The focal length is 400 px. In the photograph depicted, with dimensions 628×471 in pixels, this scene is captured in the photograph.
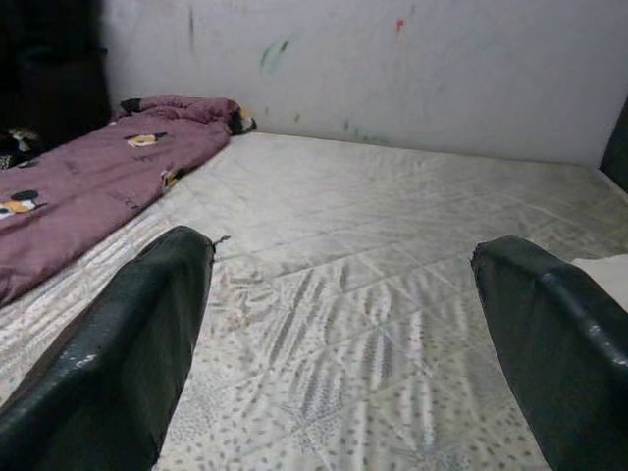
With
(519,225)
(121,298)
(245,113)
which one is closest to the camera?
(121,298)

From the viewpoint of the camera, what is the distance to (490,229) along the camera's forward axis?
0.941 meters

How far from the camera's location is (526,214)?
1.013 m

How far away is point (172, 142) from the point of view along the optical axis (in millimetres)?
1295

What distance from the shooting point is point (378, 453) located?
0.467m

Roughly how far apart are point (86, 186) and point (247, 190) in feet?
1.317

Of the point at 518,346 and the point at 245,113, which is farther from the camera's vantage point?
the point at 245,113

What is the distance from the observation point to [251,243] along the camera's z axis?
2.789 ft

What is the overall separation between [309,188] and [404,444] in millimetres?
733

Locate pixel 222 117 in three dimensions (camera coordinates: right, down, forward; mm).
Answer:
(-331, -410, 1430)

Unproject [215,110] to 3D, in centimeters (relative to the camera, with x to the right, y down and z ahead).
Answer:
(-35.7, -43.6, 143.3)

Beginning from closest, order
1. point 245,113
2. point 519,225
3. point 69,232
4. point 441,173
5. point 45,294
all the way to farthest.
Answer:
point 45,294 < point 69,232 < point 519,225 < point 441,173 < point 245,113

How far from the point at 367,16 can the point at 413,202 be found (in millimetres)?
672

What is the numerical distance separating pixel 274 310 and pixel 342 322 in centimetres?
11.7

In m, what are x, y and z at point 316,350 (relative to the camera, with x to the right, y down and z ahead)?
(0.003, 0.178, 0.600)

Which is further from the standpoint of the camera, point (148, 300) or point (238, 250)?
point (238, 250)

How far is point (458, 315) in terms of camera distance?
67.8cm

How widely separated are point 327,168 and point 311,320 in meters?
0.678

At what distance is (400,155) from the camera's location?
1.359m

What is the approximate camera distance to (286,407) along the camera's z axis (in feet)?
1.692

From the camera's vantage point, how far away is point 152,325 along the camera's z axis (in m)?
0.066

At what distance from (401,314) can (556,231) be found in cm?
52.3

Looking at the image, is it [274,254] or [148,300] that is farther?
[274,254]
